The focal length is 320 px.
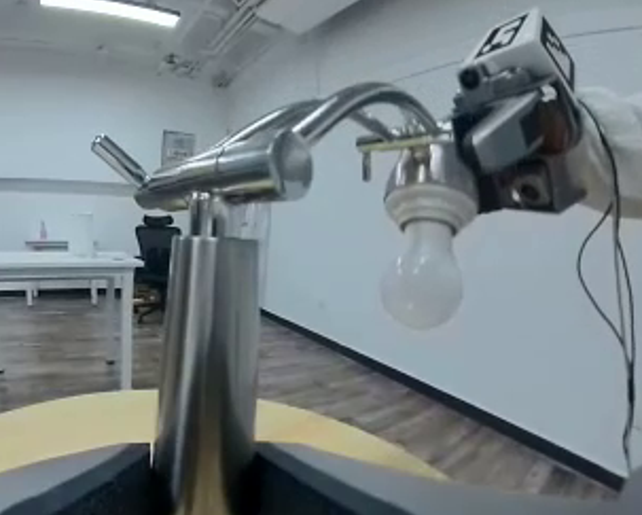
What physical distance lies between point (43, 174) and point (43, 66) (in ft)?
4.566

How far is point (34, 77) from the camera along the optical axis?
251.1cm

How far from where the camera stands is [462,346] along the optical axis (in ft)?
6.820

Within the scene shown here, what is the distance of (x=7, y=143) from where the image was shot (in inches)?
94.16

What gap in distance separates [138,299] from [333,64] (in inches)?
124.72

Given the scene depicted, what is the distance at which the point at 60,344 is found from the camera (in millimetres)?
1768

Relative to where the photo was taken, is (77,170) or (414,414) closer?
(414,414)

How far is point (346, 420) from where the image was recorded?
171.7 centimetres

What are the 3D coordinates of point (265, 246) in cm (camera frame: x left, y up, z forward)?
(60.0, 12.3, 357.9)

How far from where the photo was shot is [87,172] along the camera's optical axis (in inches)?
122.29

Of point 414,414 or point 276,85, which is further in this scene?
point 276,85

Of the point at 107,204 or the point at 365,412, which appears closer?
the point at 365,412

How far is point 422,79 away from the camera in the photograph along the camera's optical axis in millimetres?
2281

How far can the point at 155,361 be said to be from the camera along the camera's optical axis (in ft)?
6.350

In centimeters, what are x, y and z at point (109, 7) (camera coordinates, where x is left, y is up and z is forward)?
(153.6, 218.7, 191.7)

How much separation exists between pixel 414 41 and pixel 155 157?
124.26 inches

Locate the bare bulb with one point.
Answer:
(420, 270)

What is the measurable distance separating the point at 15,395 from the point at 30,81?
3693 millimetres
